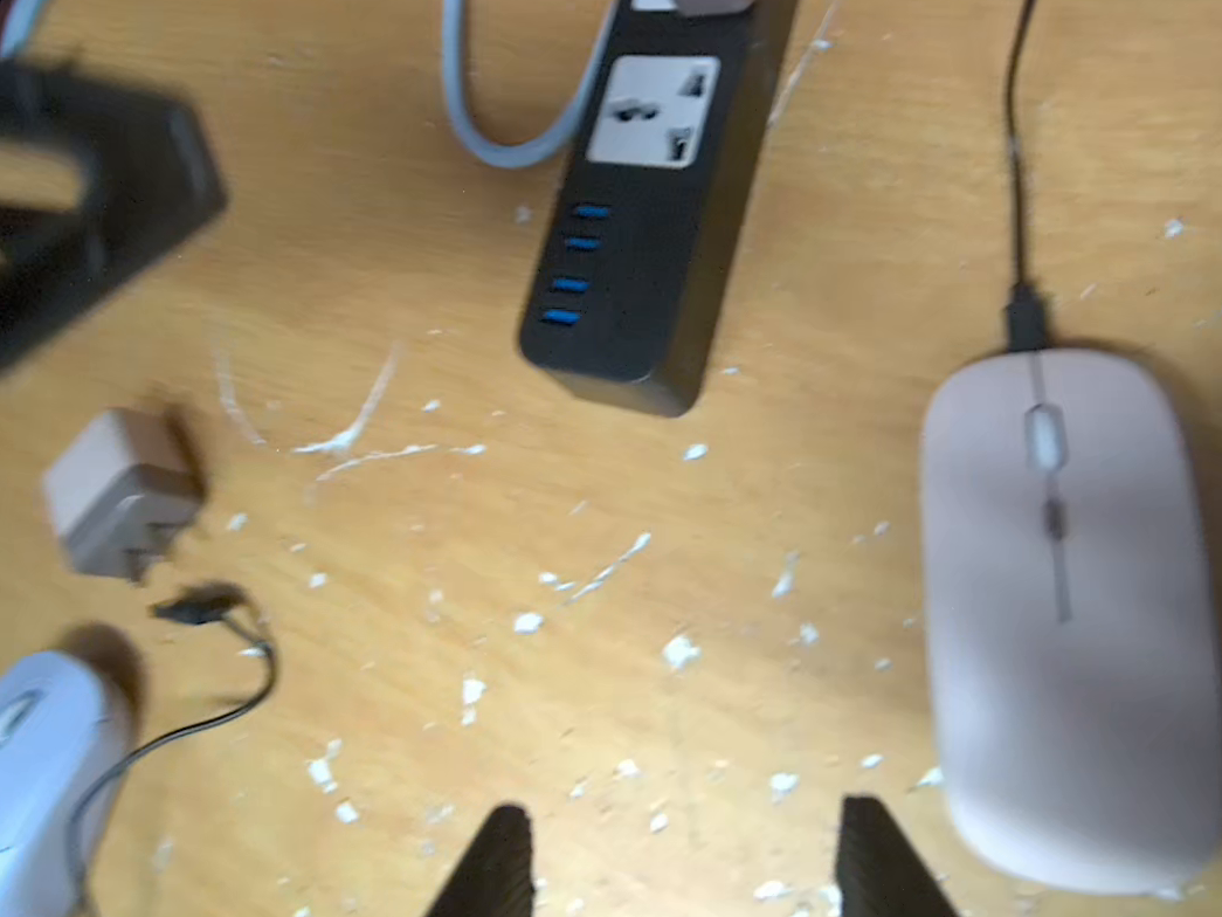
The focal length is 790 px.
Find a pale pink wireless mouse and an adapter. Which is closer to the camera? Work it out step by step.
Pale pink wireless mouse: at (1067, 576), depth: about 17.5 cm
Adapter: at (646, 225), depth: about 22.3 cm
Comparison: 17.5 < 22.3
Closer to the camera: pale pink wireless mouse
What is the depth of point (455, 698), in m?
0.239
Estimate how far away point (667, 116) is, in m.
0.230
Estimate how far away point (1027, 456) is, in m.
0.184
